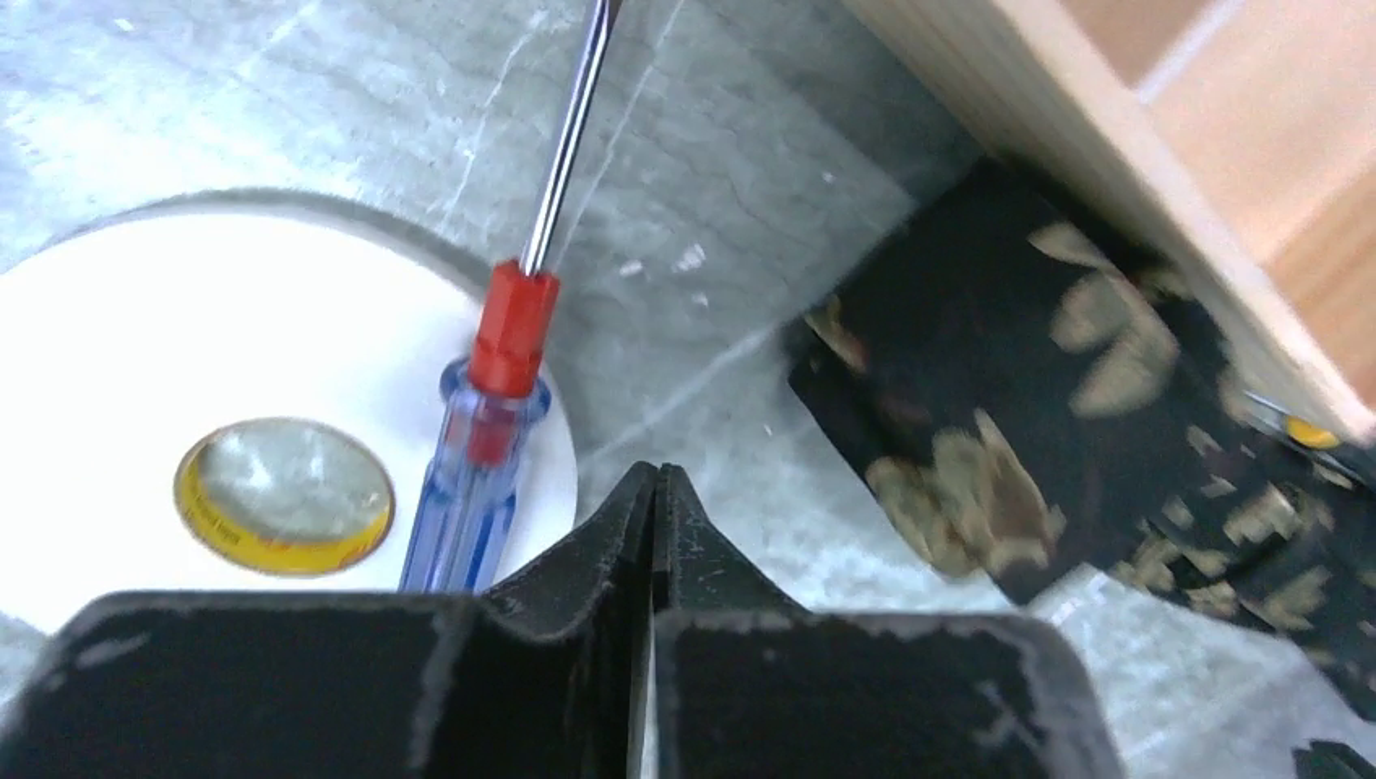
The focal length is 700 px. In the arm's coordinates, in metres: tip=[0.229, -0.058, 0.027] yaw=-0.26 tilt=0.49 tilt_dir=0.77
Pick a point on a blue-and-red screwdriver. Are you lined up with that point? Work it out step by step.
Blue-and-red screwdriver: at (494, 390)
Where the gripper would land: (638, 428)
Gap right in the picture ≈ -0.031 m
Gap up in the picture ≈ 0.027 m
Picture right, in the arm's axes = (cos(yaw), sin(yaw)) = (cos(-0.26), sin(-0.26)) = (0.966, -0.257)
Picture up, in the arm's axes = (-sin(yaw), cos(yaw)) = (0.257, 0.966)
Move = gap right × picture right + gap up × picture up = -0.031 × (0.966, -0.257) + 0.027 × (0.257, 0.966) = (-0.023, 0.034) m
Goal = tip + move = (0.229, -0.058) + (-0.023, 0.034) = (0.206, -0.024) m
Length of the move = √((-0.023)² + 0.034²) = 0.041 m
Lined up (within 0.02 m)? 0.041 ≥ 0.02, so no
